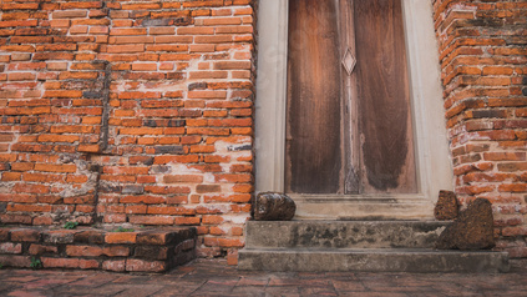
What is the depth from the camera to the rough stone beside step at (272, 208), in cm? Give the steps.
Edge pixels: (254, 207), (296, 207)
True span across the view: about 34.9 cm
Apparent span = 296 - 254 = 42 px
Focal length: about 340 px
Distance = focal length * true span / apparent span = 340 * 34.9 / 42 = 282.5 cm
